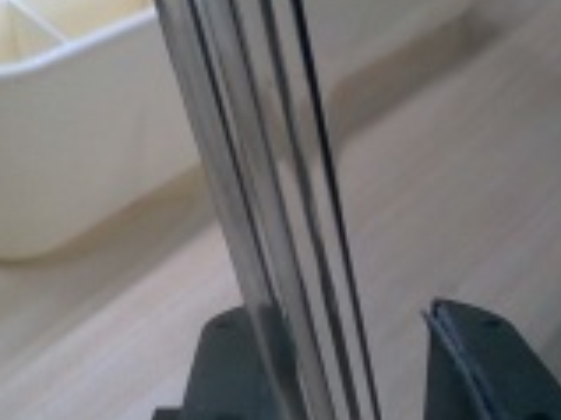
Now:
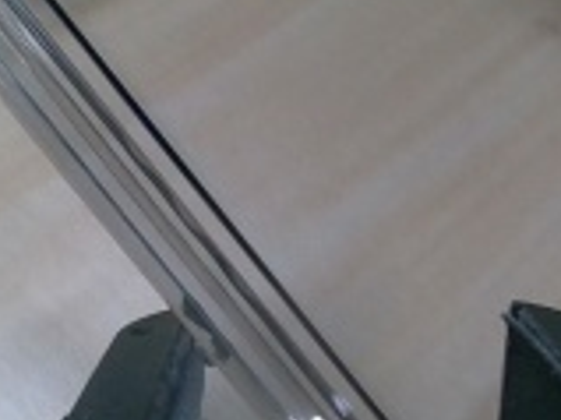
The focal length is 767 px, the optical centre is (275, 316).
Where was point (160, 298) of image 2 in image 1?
out of view
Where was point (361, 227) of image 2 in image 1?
out of view
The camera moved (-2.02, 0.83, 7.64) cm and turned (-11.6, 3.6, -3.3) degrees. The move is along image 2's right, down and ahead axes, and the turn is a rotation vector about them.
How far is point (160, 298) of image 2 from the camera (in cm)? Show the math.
In image 1: out of view, so can't triangulate
Depth ~ 11.0 cm
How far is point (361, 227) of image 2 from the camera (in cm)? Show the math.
In image 1: out of view, so can't triangulate
Depth ~ 14.4 cm
